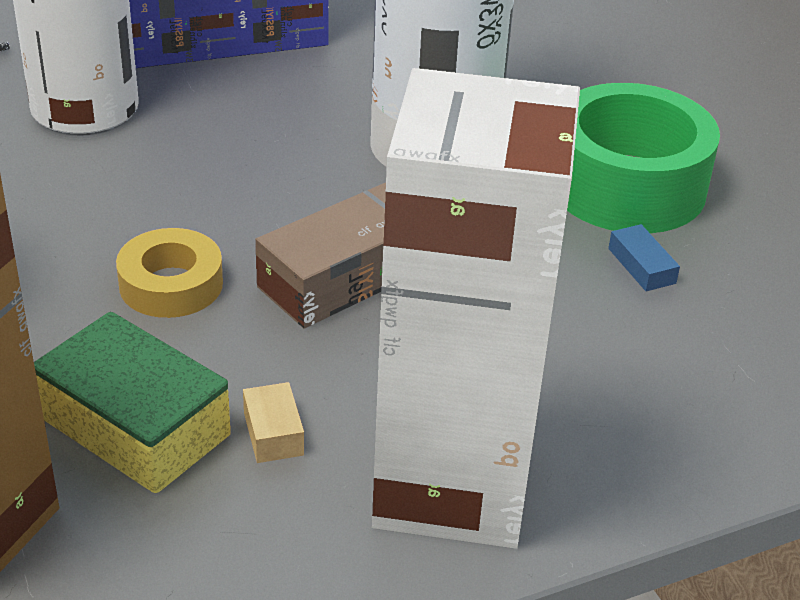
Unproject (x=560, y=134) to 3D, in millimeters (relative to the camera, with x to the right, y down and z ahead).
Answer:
(64, -66, 546)

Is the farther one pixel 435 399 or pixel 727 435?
pixel 727 435

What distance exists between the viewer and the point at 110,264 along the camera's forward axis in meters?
0.82

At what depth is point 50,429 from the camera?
2.338 ft

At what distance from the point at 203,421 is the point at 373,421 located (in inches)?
3.71

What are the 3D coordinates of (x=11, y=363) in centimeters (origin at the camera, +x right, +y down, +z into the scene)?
(-16.9, 2.8, 59.3)

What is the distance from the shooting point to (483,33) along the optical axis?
84.0 cm

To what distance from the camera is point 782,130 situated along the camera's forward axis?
96.8cm

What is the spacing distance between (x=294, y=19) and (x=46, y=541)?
19.28 inches

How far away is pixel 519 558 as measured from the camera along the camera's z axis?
659mm

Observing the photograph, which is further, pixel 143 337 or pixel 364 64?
pixel 364 64

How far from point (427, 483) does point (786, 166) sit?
1.387 feet

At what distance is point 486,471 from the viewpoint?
63.2cm

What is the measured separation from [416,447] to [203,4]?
47.4cm

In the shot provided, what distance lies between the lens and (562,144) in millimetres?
540

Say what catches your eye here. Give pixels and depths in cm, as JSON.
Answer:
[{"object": "box", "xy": [467, 299], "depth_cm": 56.9}]

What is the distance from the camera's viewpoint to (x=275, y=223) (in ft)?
2.82

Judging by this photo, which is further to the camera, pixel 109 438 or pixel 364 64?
pixel 364 64
